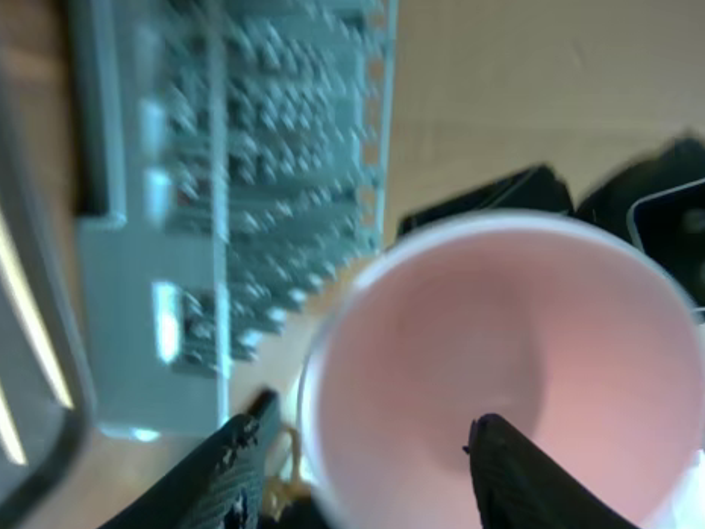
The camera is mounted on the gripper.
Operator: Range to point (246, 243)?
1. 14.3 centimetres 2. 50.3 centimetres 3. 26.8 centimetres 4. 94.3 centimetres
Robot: 2. 50.3 centimetres
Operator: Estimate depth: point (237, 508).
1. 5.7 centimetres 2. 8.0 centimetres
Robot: 2. 8.0 centimetres
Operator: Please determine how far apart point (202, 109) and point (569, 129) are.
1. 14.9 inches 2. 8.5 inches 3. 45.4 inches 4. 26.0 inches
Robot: 4. 26.0 inches
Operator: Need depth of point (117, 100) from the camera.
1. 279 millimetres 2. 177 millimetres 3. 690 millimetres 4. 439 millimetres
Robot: 1. 279 millimetres
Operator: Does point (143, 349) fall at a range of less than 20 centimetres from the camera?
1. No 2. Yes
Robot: 1. No
